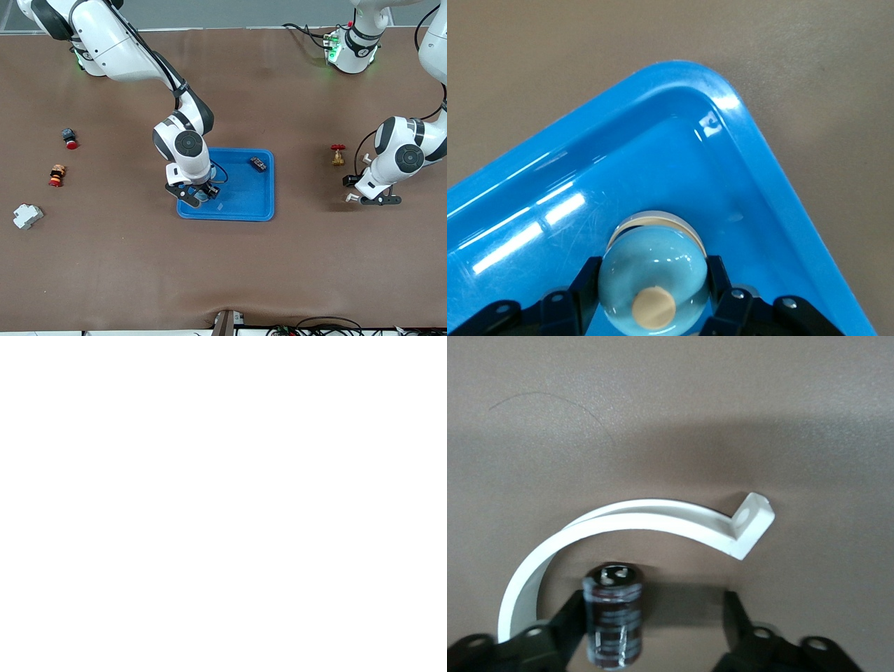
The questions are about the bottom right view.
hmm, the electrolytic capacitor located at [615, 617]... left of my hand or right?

Left

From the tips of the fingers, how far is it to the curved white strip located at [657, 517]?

About 75 mm

